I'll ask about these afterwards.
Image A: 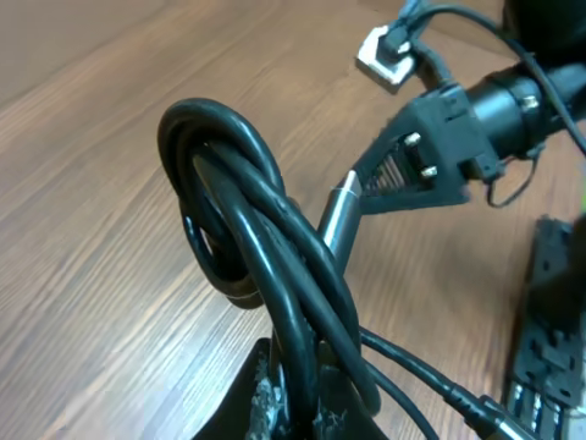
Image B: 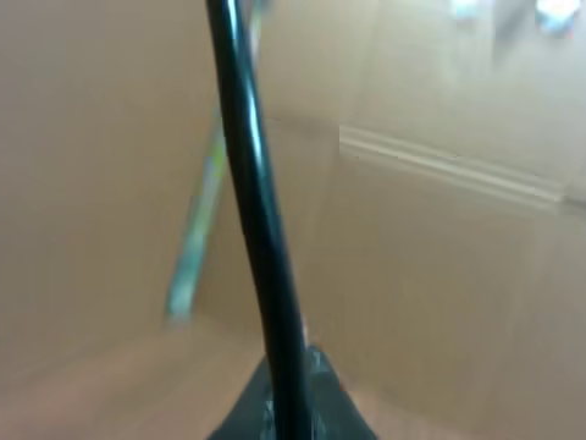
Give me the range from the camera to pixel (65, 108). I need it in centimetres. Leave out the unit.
46.2
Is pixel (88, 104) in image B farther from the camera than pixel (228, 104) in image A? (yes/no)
No
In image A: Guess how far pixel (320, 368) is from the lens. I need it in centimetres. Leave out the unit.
8.1
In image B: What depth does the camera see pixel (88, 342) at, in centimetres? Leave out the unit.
61.6
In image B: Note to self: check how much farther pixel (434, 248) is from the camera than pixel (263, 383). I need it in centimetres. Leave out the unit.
61.1
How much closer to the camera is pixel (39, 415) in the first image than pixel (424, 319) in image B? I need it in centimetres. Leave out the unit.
33.8
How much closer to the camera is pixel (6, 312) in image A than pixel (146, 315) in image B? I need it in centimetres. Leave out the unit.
33.1
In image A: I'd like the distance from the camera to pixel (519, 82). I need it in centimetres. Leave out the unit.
23.8
